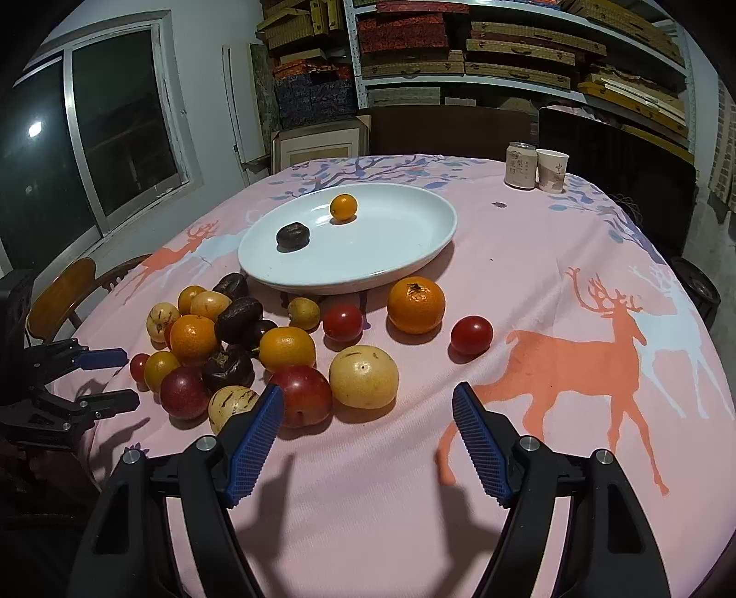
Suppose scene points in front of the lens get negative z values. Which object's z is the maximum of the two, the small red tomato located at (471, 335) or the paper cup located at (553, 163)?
the small red tomato
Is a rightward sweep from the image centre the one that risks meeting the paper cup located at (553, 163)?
yes
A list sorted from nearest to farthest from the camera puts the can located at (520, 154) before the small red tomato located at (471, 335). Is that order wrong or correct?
wrong
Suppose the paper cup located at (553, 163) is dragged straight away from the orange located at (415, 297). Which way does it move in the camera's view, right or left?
right
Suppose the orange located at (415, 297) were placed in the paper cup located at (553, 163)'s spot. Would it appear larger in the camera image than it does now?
no
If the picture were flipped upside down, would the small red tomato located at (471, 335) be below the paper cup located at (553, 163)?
no
